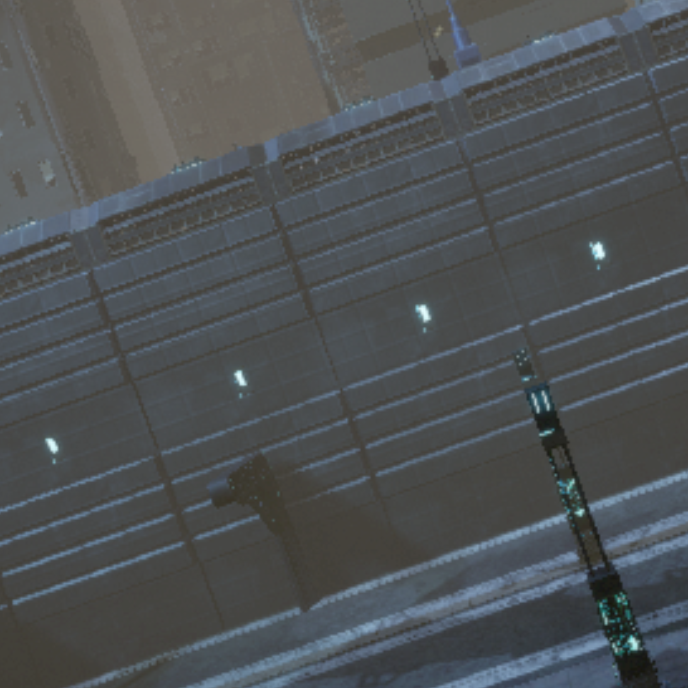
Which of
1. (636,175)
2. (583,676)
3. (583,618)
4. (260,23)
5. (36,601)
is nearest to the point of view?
(583,676)

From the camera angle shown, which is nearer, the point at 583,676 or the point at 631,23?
the point at 583,676

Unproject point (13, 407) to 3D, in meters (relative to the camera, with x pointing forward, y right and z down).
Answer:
(27.11, -9.74, 1.86)

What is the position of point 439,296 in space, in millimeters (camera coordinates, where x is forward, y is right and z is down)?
(24628, 3108, -1513)

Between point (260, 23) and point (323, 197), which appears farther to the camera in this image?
point (260, 23)

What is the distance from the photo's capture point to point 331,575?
2583 cm

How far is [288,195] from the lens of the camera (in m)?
25.5

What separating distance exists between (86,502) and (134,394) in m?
3.63

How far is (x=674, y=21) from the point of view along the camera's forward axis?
75.8 ft

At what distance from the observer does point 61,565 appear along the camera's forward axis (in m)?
27.2

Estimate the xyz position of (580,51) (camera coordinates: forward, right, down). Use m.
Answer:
(23.62, 7.36, -9.03)

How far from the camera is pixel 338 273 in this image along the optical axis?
24943 mm

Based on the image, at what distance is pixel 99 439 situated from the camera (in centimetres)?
2691

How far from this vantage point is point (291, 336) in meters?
25.6

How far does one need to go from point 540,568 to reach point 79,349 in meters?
15.4

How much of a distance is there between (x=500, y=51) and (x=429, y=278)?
51.5ft

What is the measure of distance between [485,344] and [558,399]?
2809mm

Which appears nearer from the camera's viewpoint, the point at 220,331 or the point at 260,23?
the point at 220,331

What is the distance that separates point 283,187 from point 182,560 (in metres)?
11.9

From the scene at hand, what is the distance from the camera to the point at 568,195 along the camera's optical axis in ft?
77.7

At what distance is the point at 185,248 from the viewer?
25787mm

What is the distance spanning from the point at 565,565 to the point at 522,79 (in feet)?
47.1

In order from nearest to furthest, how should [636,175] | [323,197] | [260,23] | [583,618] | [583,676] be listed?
1. [583,676]
2. [583,618]
3. [636,175]
4. [323,197]
5. [260,23]
